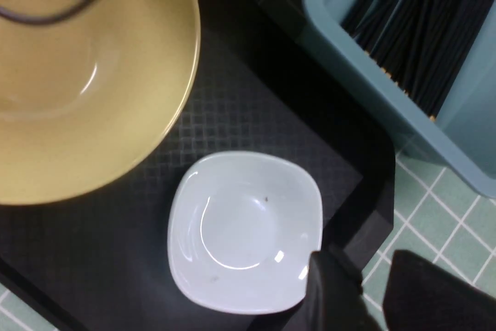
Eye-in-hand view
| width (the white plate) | 0.13 m. |
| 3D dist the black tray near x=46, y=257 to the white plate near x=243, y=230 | 0.16 m. |
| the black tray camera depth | 0.33 m. |
